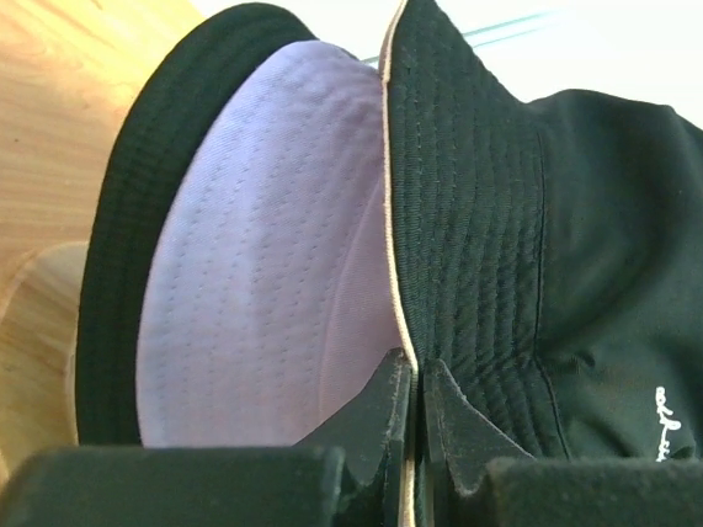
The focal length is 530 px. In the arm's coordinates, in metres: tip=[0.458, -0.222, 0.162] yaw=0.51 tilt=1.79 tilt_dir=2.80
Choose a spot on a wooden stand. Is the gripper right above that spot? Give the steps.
Wooden stand: pixel (0, 400)
Where the gripper would land: (272, 410)
Offset right in the image ≈ -0.024 m
Offset up in the image ≈ 0.037 m
Image right, in the arm's axes = (cos(yaw), sin(yaw)) = (cos(0.51), sin(0.51)) = (0.873, 0.488)
Image up, in the arm's axes = (-sin(yaw), cos(yaw)) = (-0.488, 0.873)
Move = offset right · image right + offset up · image up = -0.024 · (0.873, 0.488) + 0.037 · (-0.488, 0.873) = (-0.039, 0.021) m
New position = tip + move = (0.458, -0.222) + (-0.039, 0.021) = (0.419, -0.201) m
Distance to move = √((-0.039)² + 0.021²) = 0.044 m
Lined up (within 0.02 m)? 0.044 ≥ 0.02, so no
